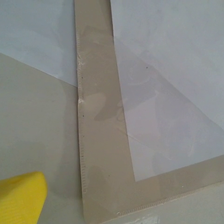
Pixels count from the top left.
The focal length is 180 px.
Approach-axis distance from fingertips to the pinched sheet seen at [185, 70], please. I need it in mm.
Approximately 159 mm.
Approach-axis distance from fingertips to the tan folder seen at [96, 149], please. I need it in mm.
Approximately 53 mm.
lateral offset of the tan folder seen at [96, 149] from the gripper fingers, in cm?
Left: 3.3 cm.
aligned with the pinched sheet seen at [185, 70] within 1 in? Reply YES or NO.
NO.
